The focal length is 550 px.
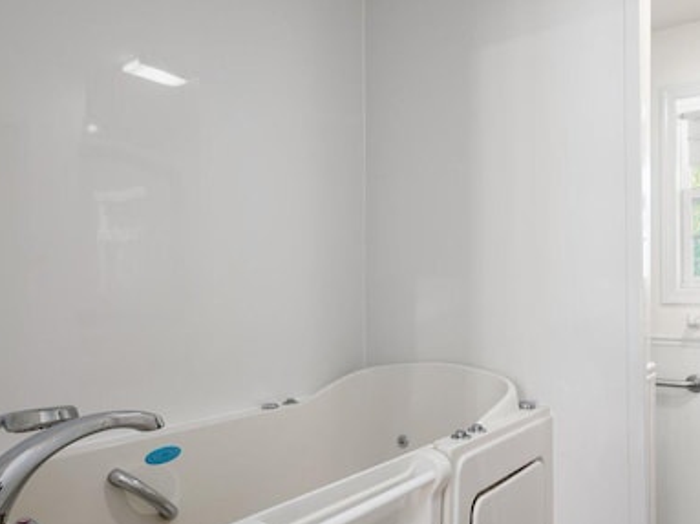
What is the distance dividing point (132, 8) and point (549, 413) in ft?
4.96

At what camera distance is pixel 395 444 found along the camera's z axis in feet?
5.89

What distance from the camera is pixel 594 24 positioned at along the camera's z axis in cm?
149

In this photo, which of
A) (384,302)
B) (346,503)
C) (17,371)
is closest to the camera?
(346,503)

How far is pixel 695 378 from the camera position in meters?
2.12

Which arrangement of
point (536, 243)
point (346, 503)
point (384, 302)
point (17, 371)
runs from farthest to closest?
point (384, 302), point (536, 243), point (17, 371), point (346, 503)

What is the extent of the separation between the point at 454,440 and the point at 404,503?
0.21 m

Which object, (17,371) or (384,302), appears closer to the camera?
(17,371)

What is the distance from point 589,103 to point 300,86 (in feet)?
3.02

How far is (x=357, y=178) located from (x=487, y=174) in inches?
21.0

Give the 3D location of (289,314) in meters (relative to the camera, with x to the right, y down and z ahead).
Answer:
(-0.18, 0.17, 1.81)

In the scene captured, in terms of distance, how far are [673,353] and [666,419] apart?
29cm

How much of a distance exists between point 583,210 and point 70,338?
1.32m

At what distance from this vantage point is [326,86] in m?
1.97

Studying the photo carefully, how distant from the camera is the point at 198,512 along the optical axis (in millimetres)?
1406

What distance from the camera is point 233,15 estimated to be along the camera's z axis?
5.58ft

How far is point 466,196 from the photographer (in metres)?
1.76

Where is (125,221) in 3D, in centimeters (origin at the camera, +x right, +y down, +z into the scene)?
(-53, -9, 144)

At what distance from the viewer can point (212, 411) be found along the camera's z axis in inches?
62.5

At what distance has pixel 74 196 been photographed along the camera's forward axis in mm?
1357

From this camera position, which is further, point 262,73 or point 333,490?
point 262,73

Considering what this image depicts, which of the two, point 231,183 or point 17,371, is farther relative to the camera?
point 231,183

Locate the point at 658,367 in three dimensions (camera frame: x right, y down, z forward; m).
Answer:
(1.36, 0.47, 2.24)
